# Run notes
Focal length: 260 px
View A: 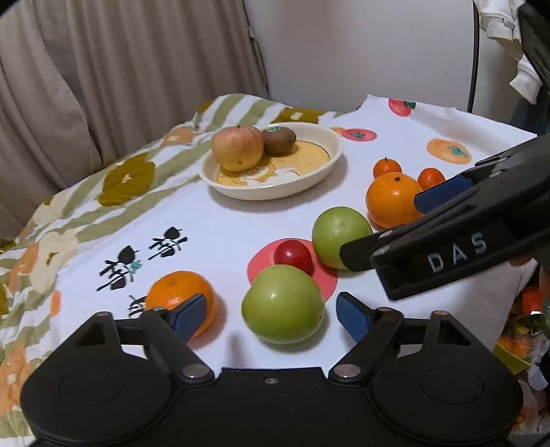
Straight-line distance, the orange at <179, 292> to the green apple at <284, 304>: 0.083 m.
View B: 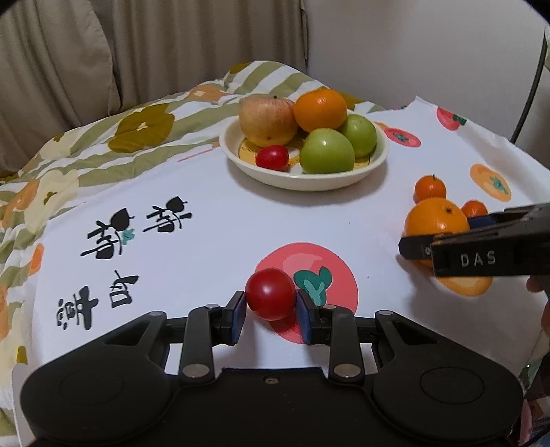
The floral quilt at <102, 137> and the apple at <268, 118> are 0.894 m apart.
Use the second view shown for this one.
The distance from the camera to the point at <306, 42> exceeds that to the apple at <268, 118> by 0.862 m.
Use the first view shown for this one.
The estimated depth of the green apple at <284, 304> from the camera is 0.143 m.
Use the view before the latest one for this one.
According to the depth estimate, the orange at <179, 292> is 0.179 m from the camera.
